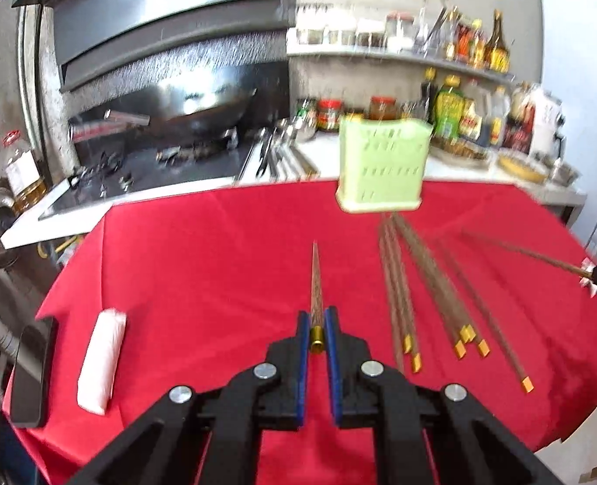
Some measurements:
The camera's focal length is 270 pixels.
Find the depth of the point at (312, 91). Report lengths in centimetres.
The point at (312, 91) sits about 79.8 centimetres away.
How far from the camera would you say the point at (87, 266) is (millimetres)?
Somewhere near 346 millimetres.
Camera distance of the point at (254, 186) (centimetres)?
Its depth is about 50.9 centimetres.
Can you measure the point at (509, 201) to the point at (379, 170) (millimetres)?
Looks like 333 millimetres.
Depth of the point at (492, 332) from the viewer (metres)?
Maybe 0.222 metres.
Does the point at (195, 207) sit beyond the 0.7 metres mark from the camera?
no
